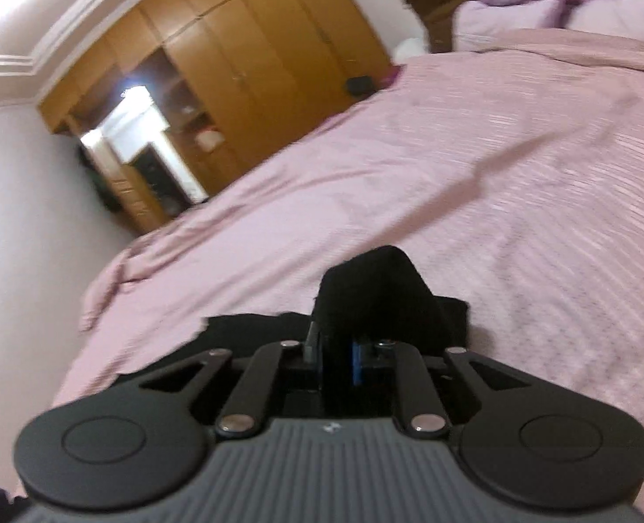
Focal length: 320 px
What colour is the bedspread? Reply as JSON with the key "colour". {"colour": "pink"}
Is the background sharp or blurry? Slightly blurry
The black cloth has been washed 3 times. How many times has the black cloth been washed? The black cloth has been washed 3 times.
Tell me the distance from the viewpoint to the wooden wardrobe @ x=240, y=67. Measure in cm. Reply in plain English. In this image, the depth of the wooden wardrobe @ x=240, y=67 is roughly 242.1 centimetres.
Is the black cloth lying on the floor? No, the black cloth is on the bed.
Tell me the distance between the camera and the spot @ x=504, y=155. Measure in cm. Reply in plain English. The distance from the camera to the spot @ x=504, y=155 comes out to 36.5 centimetres.
